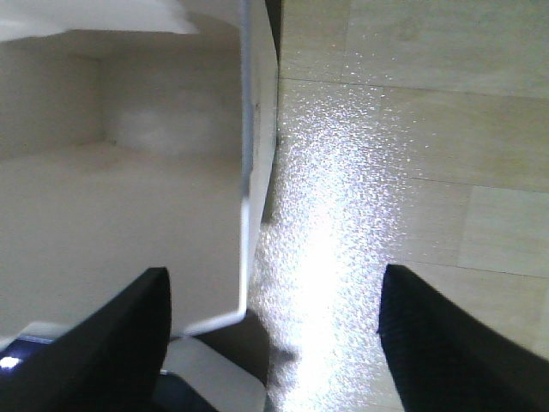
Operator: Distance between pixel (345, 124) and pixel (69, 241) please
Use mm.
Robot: roughly 432 millimetres
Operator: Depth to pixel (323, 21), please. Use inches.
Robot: roughly 25 inches
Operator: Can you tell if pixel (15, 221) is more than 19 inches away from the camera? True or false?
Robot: false
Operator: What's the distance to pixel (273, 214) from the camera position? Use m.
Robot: roughly 0.68 metres
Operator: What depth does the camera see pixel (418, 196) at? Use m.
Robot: roughly 0.67 metres
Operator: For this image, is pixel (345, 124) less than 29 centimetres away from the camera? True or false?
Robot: false
